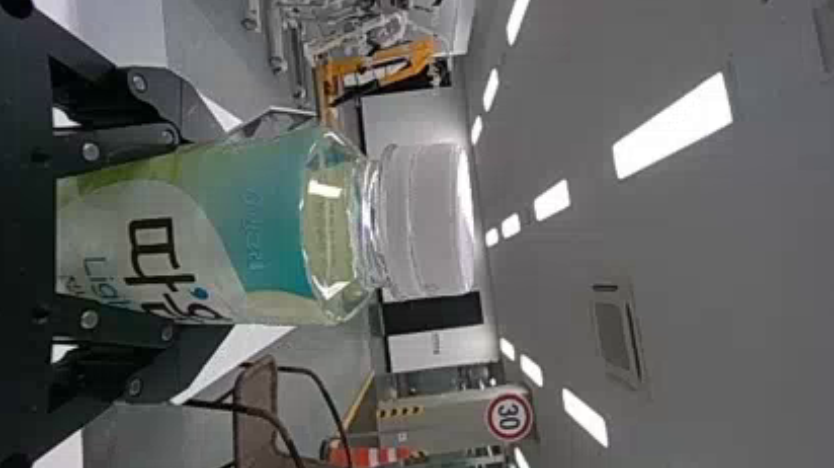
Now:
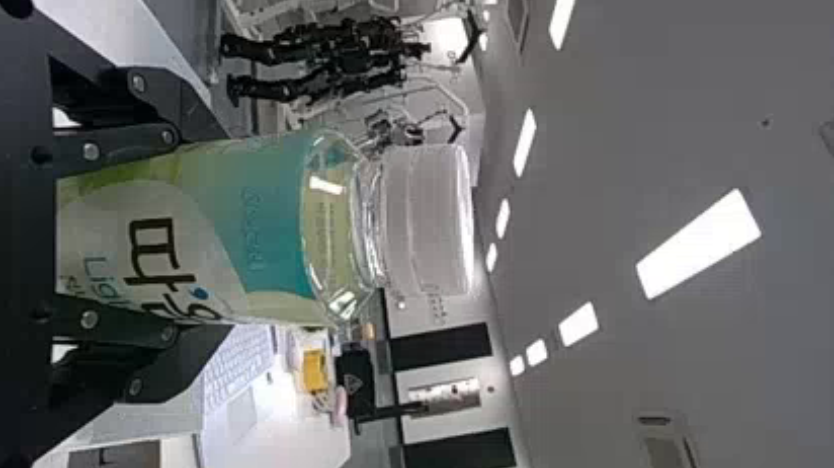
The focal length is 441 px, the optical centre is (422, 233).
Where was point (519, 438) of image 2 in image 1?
[488, 300]
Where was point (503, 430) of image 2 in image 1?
[475, 293]
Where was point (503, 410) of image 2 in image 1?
[475, 275]
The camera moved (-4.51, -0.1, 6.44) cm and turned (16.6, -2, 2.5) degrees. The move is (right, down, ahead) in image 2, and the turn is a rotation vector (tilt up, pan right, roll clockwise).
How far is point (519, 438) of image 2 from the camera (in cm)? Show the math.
Same point in image 1: (488, 300)
Lens distortion: small
Without the rotation = (488, 300) rotated by (-16.6, 2, -2.5) degrees = (517, 438)
Parallax in x = 517 − 519 = -2 px, too small to triangulate
Depth by eye ≈ 728.0 cm
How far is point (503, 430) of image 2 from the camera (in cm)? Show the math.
Same point in image 1: (475, 293)
Lens distortion: small
Without the rotation = (475, 293) rotated by (-16.6, 2, -2.5) degrees = (502, 430)
Parallax in x = 502 − 503 = -1 px, too small to triangulate
Depth by eye ≈ 734.4 cm
